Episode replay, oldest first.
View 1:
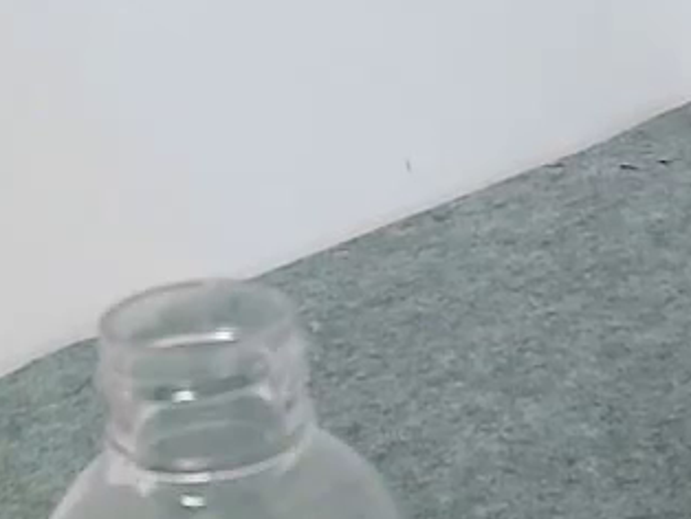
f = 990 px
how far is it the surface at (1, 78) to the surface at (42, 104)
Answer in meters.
0.025 m

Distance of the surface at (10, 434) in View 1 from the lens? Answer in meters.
0.478 m

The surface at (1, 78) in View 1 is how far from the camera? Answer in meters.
0.514 m

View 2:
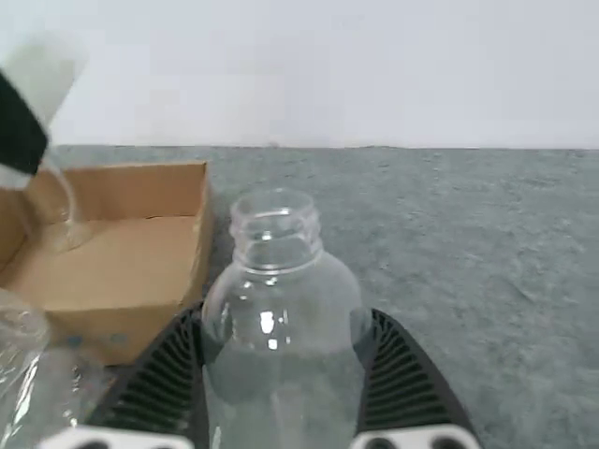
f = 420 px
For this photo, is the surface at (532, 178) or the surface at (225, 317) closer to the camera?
the surface at (225, 317)

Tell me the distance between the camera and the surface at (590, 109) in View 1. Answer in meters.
0.712 m

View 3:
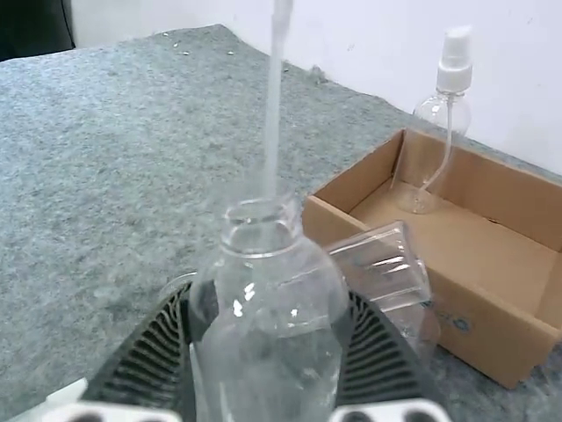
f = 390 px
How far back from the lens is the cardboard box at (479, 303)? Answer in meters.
0.256 m

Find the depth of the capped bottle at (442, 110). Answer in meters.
0.356 m

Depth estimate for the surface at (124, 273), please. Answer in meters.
0.332 m

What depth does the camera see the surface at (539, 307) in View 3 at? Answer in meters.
0.332 m

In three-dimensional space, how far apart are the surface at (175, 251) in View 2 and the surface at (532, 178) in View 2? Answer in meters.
0.358 m

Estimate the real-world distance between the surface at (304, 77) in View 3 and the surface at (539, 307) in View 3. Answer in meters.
0.519 m

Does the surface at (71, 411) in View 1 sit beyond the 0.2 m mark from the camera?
yes

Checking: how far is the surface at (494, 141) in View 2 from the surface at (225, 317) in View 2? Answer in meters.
0.463 m

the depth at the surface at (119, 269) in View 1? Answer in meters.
0.580 m

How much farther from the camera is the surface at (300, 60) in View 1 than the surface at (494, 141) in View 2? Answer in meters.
0.106 m

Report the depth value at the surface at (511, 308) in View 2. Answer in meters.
0.306 m

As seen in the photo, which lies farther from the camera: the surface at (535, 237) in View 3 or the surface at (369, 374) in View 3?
the surface at (535, 237) in View 3

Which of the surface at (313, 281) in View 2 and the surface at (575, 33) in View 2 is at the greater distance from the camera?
the surface at (575, 33) in View 2

